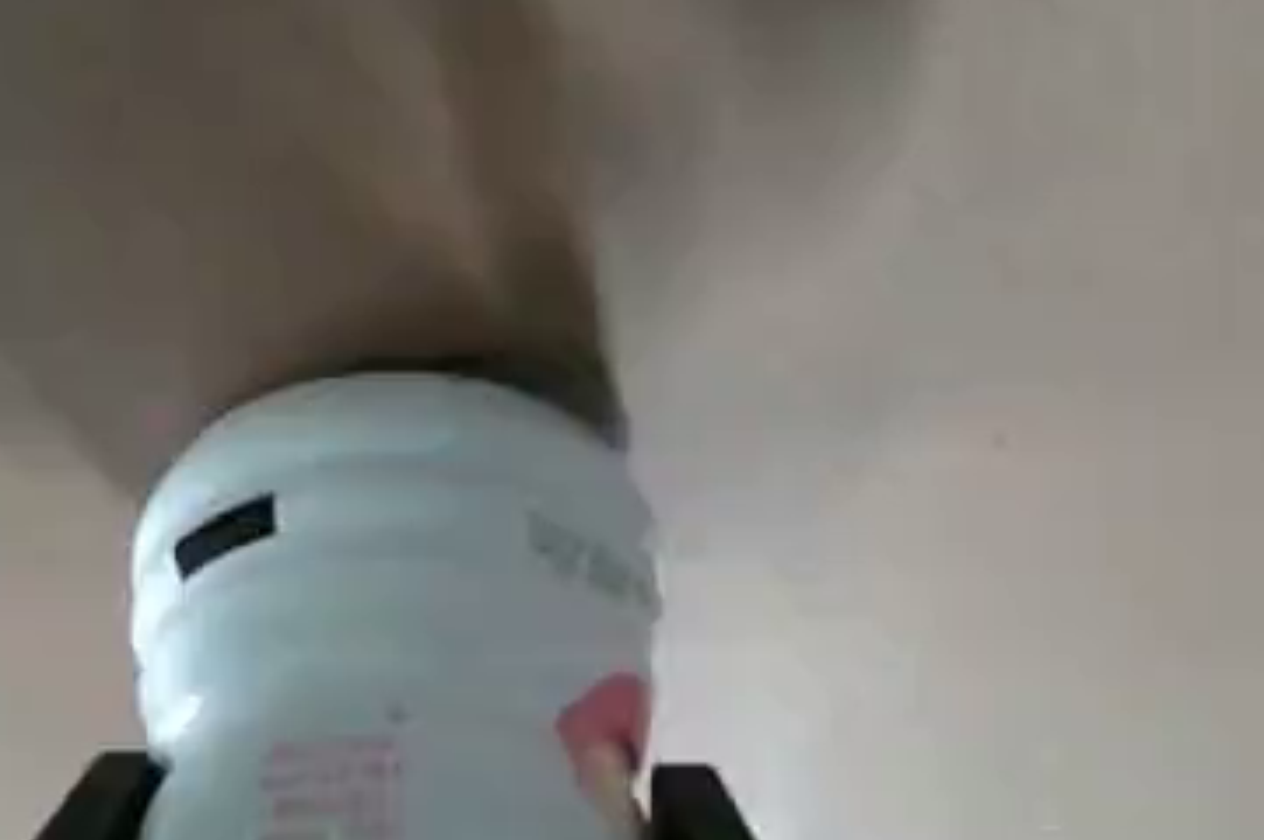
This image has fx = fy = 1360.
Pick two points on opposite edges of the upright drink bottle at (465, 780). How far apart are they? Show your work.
Actual size ≈ 4.4 cm
Opposite edges: (166, 780), (635, 780)
Size in the image = 635 − 166 = 469 px
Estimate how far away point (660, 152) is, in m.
0.126
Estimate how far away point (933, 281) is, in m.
0.145
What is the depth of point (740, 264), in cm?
14.0
